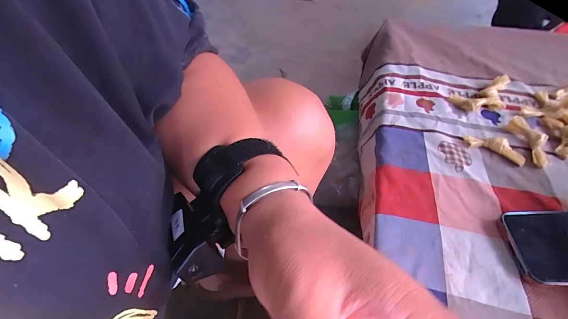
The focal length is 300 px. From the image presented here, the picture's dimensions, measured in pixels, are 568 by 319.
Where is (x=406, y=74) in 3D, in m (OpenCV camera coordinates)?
(0.232, -0.162, 0.561)

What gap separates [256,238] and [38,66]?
136 mm

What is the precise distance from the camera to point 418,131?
44.7 cm

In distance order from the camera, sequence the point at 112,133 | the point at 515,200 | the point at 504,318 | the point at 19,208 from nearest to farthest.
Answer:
the point at 19,208, the point at 112,133, the point at 504,318, the point at 515,200

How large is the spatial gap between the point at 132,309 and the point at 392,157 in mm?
354

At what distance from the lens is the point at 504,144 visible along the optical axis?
406 mm

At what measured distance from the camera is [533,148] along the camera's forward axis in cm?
40.5

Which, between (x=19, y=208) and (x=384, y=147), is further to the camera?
(x=384, y=147)

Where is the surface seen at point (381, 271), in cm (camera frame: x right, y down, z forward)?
(4.1, 4.7, 12.5)

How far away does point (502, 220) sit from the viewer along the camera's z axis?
0.335 meters

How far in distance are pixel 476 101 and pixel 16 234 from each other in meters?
0.558

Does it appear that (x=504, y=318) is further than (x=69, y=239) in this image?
Yes

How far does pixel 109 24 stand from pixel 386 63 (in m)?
0.510

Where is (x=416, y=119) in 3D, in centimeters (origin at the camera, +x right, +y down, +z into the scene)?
(20.8, -6.3, 46.5)

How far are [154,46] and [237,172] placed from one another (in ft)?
0.326

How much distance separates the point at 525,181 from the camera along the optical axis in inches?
15.11

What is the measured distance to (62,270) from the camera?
156mm

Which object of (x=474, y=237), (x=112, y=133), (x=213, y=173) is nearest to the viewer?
(x=112, y=133)

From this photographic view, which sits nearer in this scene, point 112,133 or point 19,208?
point 19,208

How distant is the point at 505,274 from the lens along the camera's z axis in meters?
0.308

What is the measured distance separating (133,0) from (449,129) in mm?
436

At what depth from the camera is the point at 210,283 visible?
0.596 meters

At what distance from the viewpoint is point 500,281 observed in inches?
11.95
